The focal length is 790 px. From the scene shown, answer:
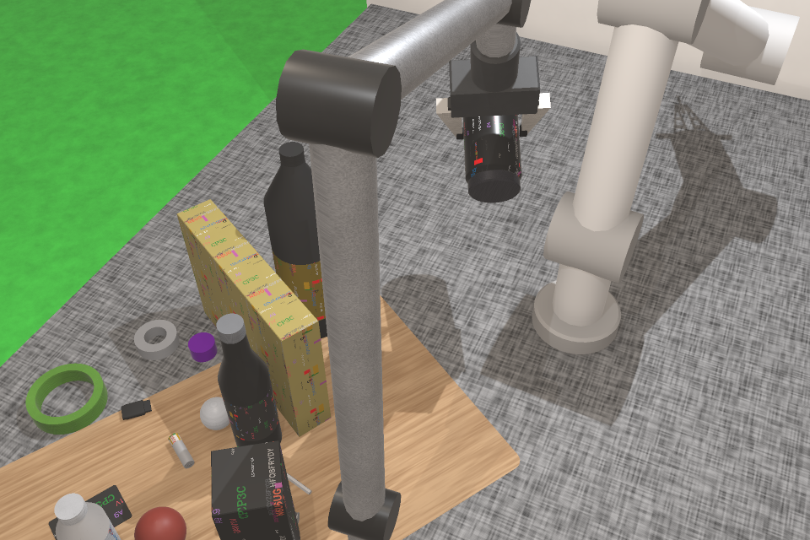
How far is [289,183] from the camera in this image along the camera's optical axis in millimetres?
976

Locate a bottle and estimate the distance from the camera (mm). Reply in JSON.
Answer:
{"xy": [245, 386], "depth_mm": 918}

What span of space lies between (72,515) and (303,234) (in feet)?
1.35

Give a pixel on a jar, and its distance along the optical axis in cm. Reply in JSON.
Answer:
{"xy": [492, 157], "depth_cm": 94.3}

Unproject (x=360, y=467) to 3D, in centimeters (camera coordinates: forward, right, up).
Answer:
(68.9, -3.8, -17.1)

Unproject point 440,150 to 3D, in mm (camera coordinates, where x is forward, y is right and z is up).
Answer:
(1470, 66, 221)

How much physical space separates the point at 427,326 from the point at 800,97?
37.62 inches

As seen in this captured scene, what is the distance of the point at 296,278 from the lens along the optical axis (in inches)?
41.91

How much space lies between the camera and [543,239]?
4.272ft

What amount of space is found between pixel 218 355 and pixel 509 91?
567 millimetres

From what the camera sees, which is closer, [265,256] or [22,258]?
[265,256]

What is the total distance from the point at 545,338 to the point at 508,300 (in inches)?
3.75

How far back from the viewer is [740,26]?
975mm

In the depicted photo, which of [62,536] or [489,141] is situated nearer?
[62,536]

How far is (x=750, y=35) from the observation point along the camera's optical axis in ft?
3.32

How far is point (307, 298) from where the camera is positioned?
1092mm

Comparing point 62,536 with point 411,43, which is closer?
point 411,43

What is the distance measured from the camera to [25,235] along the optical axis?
246.8cm

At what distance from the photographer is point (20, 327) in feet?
7.24
